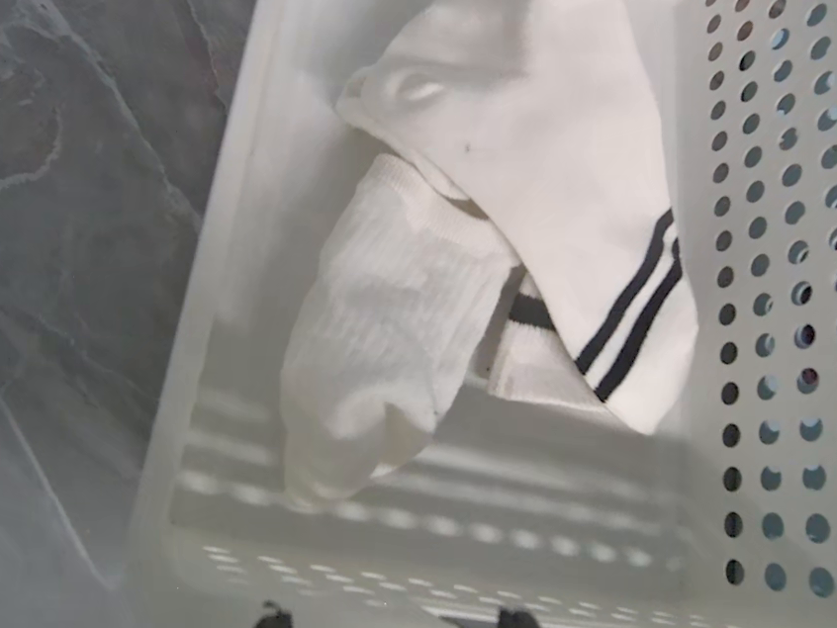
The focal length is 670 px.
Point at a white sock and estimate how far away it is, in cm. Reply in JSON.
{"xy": [415, 264], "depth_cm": 20.6}
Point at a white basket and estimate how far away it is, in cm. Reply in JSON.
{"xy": [672, 549], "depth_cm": 24.7}
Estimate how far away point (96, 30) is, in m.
0.223
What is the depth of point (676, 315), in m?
0.235
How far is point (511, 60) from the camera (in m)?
0.210
